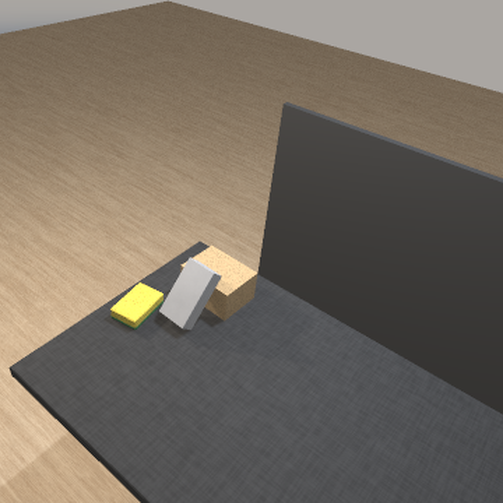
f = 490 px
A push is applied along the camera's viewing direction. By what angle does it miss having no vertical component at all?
about 38°
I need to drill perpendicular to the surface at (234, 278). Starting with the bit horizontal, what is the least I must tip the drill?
about 89°
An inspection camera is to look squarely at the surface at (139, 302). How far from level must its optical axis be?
about 90°
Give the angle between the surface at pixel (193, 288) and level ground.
about 48°
